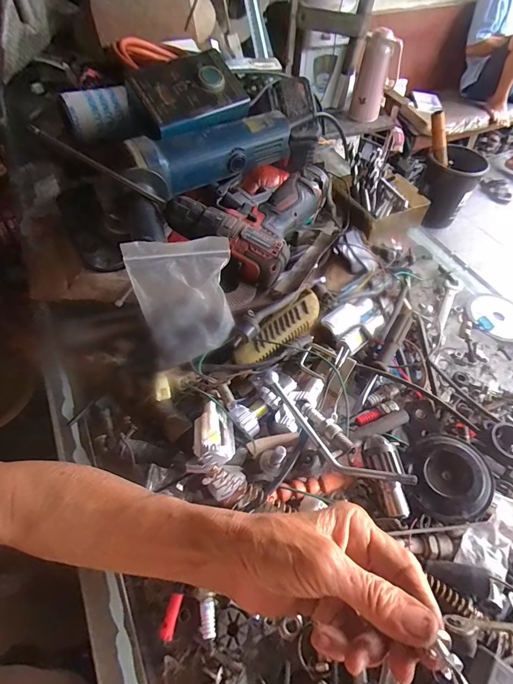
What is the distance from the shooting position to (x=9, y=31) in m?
0.831

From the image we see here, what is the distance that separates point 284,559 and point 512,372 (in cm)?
34.3

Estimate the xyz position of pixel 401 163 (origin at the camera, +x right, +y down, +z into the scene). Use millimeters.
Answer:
(854, -1054, 2129)

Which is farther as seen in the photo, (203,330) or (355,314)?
(355,314)

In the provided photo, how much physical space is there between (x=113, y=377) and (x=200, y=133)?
12.56 inches

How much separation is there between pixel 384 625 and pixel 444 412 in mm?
229

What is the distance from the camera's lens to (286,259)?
38.9 centimetres

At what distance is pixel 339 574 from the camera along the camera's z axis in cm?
19.2

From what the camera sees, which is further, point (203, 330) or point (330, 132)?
point (330, 132)

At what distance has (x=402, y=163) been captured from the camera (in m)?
2.142

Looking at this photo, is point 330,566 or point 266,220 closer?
point 330,566

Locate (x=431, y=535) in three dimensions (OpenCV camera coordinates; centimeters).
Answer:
(14.0, 15.4, 28.7)

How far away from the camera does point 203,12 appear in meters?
0.814

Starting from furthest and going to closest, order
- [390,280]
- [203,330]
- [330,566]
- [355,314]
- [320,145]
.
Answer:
1. [320,145]
2. [390,280]
3. [355,314]
4. [203,330]
5. [330,566]

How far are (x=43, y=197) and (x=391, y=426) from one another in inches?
39.66

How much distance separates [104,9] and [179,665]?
1.107 metres

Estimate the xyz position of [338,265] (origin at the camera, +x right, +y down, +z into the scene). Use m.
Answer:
(0.106, -0.098, 0.464)

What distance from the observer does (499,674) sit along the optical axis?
21.3 cm

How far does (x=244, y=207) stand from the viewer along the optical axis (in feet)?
1.418

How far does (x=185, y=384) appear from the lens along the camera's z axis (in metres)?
0.355

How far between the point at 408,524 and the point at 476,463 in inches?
2.93

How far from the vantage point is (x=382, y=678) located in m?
0.238

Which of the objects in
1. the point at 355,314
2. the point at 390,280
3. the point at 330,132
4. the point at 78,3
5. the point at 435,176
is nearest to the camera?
the point at 355,314
